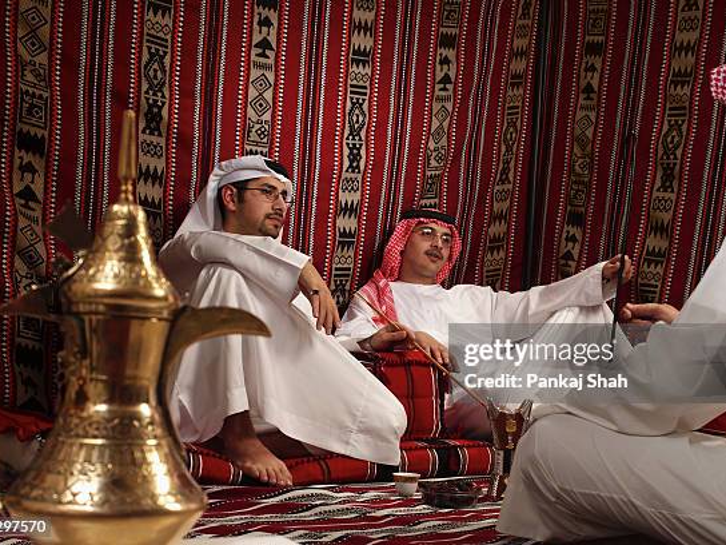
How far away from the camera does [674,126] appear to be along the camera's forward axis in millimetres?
4906

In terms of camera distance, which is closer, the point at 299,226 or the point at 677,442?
the point at 677,442

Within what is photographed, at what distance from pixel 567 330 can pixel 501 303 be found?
445 mm

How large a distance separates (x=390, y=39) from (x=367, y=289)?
1.13 m

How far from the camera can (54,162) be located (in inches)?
158

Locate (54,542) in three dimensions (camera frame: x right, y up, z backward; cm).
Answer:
(-20, -18, -70)

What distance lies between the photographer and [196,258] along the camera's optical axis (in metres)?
3.84

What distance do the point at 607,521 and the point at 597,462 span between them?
6.5 inches

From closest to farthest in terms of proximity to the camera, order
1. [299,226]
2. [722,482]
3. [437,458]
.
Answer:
1. [722,482]
2. [437,458]
3. [299,226]

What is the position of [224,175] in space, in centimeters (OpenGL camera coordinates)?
(-55, 39, -431)

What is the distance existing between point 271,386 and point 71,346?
9.75 feet

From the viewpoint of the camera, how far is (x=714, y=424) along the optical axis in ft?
14.2

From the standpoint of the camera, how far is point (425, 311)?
16.1 feet

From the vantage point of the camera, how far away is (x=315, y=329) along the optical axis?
12.5 feet

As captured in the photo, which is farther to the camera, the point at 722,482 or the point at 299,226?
the point at 299,226

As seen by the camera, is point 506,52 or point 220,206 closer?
point 220,206

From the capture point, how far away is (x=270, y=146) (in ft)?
15.0

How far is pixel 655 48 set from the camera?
196 inches

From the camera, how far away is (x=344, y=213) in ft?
15.7

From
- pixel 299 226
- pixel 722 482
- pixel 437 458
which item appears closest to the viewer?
pixel 722 482

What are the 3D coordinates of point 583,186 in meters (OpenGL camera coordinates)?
(1.07, 0.42, -5.22)

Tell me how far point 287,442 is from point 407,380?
55 cm

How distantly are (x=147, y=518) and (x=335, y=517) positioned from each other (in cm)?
228
